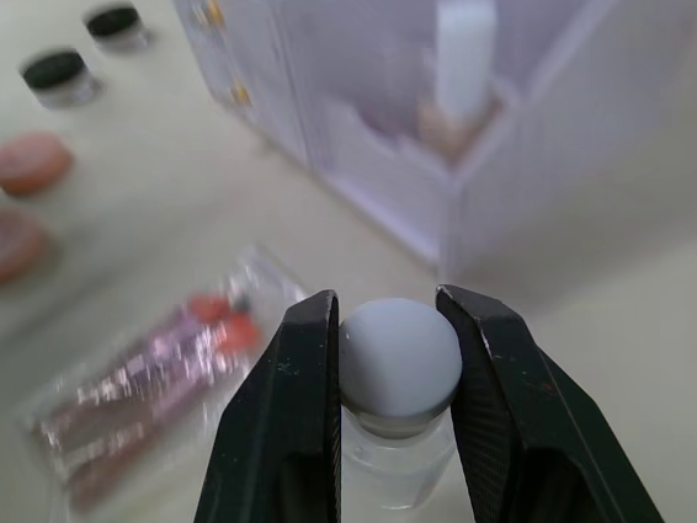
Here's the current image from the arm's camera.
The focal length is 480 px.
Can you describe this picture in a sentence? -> A dark two-fingered gripper holds a small clear container by its rounded grey-white cap above a pale surface, with other small items lying around.
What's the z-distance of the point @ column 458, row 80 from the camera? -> ~20 cm
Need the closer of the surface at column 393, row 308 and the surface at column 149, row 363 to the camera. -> The surface at column 393, row 308
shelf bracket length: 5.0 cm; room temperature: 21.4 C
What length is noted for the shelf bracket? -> The shelf bracket's length is noted as 5.0 cm.
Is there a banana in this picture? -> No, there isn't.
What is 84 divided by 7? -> 12
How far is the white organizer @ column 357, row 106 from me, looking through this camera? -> ~27 cm
